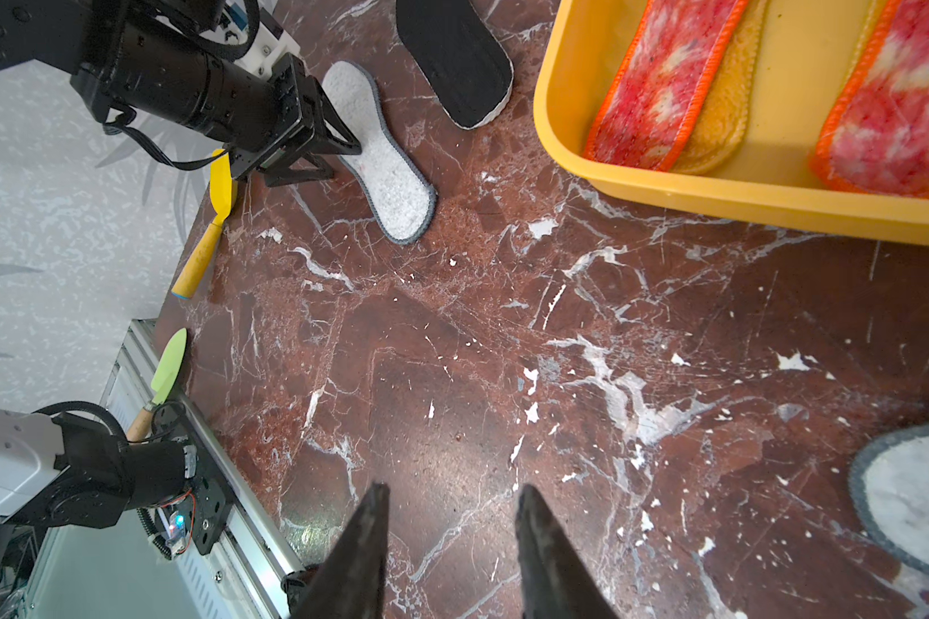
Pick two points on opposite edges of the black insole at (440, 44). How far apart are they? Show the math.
Physical span: about 7.0 cm
Edges: (415, 59), (481, 21)
Span in pixels = sqrt((481 - 415)^2 + (59 - 21)^2) = 76 px
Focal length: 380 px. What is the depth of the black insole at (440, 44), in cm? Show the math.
Distance from the camera = focal length * physical span / span in pixels = 380 * 7.0 / 76 = 35.0 cm
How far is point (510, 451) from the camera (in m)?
0.262
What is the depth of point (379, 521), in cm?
8.1
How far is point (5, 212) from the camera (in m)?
0.502
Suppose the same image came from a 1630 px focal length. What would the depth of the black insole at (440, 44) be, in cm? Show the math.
Distance from the camera = focal length * physical span / span in pixels = 1630 * 7.0 / 76 = 150.1 cm
